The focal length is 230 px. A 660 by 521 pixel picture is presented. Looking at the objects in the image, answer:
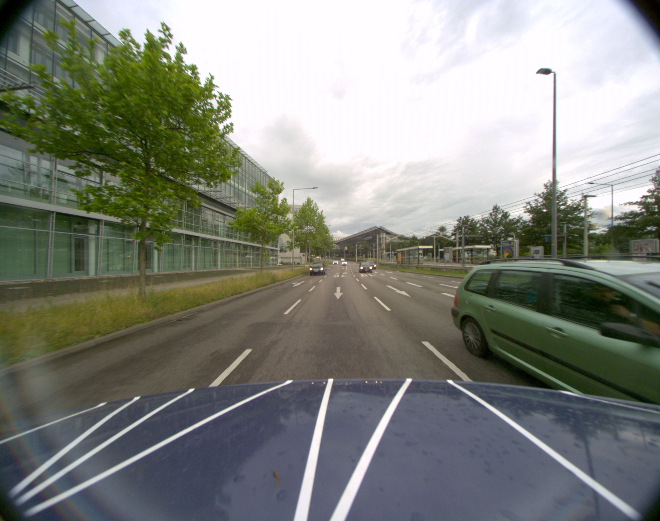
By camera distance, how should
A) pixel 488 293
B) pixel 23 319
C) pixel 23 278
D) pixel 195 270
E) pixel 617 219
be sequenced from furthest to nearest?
pixel 617 219 > pixel 195 270 > pixel 23 278 > pixel 23 319 > pixel 488 293

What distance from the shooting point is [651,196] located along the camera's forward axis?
2623 cm

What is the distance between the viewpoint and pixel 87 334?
516 cm

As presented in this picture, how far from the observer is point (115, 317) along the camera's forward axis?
20.0ft

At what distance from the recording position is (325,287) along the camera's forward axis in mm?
16129

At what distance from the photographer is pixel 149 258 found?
69.8 feet

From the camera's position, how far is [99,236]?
16.0m

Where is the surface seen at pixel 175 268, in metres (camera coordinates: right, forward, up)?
(-16.13, 23.95, -0.52)

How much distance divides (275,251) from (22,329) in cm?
4791

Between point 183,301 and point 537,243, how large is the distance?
4893 centimetres

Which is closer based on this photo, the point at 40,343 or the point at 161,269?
the point at 40,343

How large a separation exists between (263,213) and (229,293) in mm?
10126

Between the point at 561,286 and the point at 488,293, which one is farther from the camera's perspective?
the point at 488,293

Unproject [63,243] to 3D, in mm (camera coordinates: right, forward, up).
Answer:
(-17256, 14931, 1267)

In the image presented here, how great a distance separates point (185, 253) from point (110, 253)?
762cm

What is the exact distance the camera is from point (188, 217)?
2431 cm

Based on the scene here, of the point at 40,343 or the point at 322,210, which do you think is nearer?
the point at 40,343

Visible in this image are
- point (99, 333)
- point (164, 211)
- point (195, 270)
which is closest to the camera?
point (99, 333)

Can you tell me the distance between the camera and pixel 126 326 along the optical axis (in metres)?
5.85

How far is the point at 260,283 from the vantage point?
612 inches

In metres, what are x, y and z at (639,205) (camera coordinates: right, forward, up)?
(36.79, 27.69, 6.81)

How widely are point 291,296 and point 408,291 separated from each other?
6.26m

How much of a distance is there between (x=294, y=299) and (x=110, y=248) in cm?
1692
